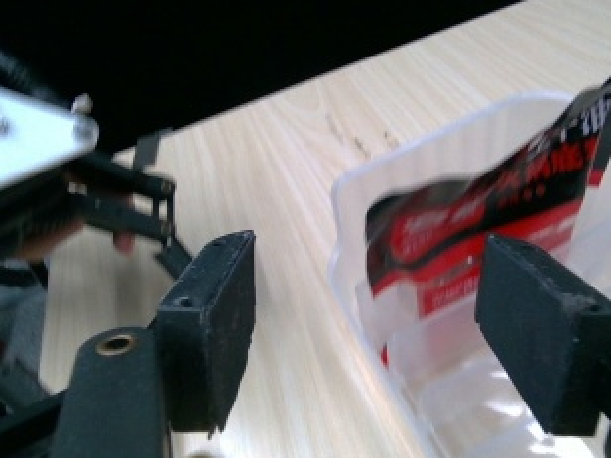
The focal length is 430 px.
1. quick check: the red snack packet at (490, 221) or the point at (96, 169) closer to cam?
the red snack packet at (490, 221)
